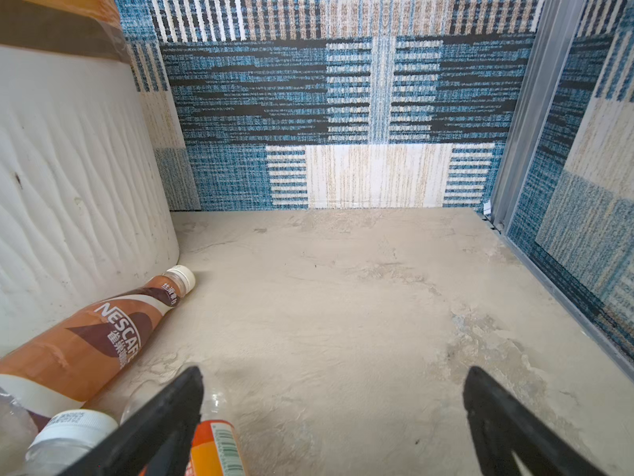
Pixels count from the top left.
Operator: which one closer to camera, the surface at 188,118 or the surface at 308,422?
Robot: The surface at 308,422
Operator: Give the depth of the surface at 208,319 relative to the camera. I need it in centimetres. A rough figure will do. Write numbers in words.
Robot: Twenty-nine centimetres
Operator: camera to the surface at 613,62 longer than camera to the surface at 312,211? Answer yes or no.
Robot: No
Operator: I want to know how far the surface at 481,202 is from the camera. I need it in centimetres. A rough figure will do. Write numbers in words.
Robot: Forty-eight centimetres
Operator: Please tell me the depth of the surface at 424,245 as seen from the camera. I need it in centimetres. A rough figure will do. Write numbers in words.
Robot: Thirty-eight centimetres
